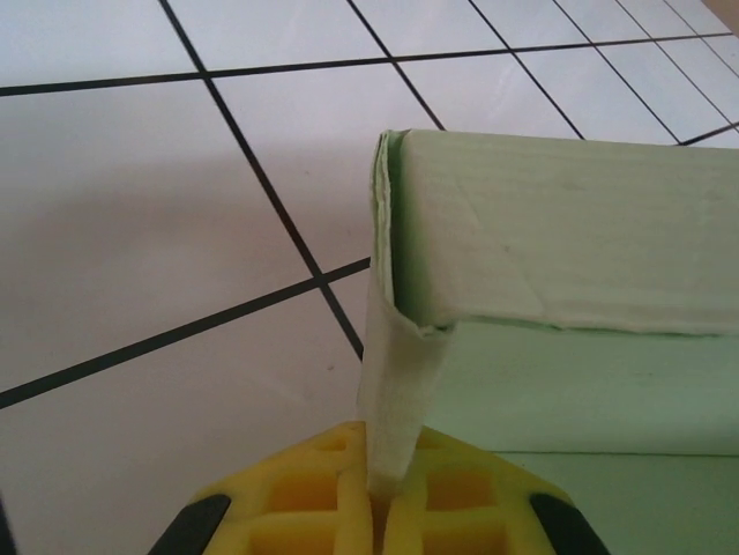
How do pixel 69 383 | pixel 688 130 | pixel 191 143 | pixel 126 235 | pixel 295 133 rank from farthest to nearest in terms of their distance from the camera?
pixel 688 130 > pixel 295 133 > pixel 191 143 > pixel 126 235 > pixel 69 383

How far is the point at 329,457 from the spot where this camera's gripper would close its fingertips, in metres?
0.02

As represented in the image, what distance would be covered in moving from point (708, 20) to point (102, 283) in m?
0.63

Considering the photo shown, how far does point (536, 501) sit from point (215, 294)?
0.11 meters

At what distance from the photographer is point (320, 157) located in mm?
186

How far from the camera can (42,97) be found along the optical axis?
15.3 centimetres

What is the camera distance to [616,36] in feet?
1.20

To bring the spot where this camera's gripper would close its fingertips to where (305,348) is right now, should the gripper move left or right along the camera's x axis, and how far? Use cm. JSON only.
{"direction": "left", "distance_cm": 2.1}

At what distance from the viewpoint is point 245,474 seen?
70mm

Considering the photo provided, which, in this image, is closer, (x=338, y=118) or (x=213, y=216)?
(x=213, y=216)

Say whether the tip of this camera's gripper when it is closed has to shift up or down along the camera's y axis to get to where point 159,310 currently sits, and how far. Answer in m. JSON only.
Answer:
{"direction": "up", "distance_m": 0.025}

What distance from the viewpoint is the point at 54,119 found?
15.0 centimetres

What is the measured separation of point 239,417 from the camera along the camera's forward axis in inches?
5.07

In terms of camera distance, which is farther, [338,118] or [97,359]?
[338,118]

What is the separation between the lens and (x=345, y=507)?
6.1cm

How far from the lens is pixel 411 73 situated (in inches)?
9.34

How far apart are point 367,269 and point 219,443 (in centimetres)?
7.7

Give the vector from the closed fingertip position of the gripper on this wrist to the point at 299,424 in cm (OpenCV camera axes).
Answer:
(-2.1, 0.8, 4.0)

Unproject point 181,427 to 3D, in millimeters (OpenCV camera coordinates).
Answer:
(-50, 40, 122)

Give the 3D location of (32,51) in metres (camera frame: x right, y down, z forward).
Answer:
(-0.118, -0.080, 0.160)

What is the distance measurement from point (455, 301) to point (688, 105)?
414 millimetres

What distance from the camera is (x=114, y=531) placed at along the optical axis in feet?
0.35

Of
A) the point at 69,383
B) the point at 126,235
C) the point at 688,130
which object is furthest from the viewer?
the point at 688,130

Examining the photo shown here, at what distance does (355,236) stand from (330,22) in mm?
130

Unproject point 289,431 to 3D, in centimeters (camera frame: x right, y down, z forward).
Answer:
(-2.3, 4.4, 13.2)

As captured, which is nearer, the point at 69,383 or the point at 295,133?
the point at 69,383
